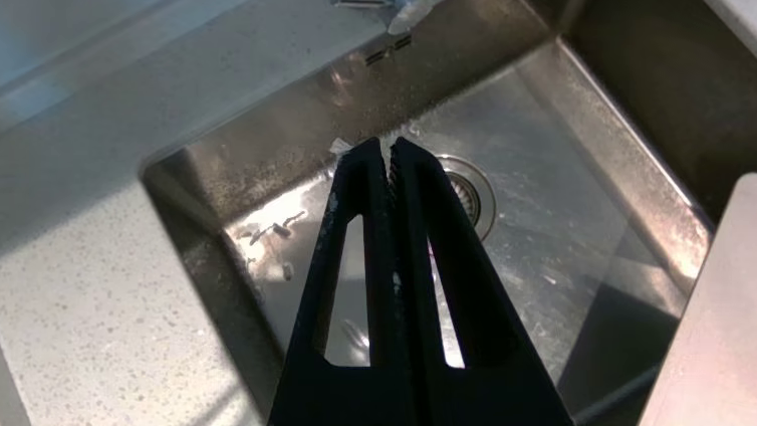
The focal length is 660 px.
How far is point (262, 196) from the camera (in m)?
0.752
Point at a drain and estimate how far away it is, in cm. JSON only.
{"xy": [471, 181], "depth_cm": 77.2}
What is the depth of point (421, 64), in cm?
69.7
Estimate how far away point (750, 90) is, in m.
0.588
